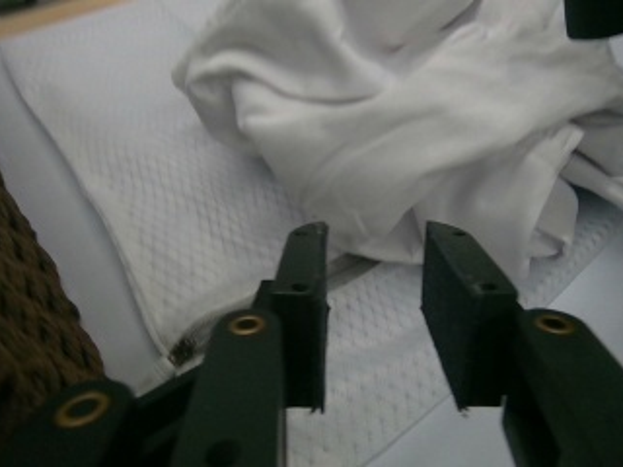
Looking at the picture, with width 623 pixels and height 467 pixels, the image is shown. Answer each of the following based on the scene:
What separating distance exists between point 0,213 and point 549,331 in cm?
22.8

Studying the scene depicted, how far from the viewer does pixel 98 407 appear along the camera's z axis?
5.9 centimetres

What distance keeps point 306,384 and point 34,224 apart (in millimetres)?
216

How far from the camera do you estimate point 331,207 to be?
0.602 ft

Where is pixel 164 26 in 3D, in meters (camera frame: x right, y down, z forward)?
(-0.128, -0.182, 0.375)

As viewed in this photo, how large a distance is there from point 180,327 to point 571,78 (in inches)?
8.03

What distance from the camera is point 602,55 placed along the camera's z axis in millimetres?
182

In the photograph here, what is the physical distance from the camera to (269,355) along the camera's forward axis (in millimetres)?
65

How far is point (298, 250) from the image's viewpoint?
9.5cm

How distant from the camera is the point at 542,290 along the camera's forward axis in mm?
195

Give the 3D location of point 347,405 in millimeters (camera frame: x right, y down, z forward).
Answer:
(14, 68, 165)

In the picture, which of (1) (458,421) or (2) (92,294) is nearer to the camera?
(1) (458,421)

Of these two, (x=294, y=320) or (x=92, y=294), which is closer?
(x=294, y=320)

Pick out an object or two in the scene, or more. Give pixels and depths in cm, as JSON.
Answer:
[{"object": "textured cloth", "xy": [215, 222], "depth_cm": 22.8}]

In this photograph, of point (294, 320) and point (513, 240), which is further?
point (513, 240)

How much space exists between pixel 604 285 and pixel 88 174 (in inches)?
11.24

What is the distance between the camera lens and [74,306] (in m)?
0.20

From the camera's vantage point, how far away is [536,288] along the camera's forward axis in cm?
19.5
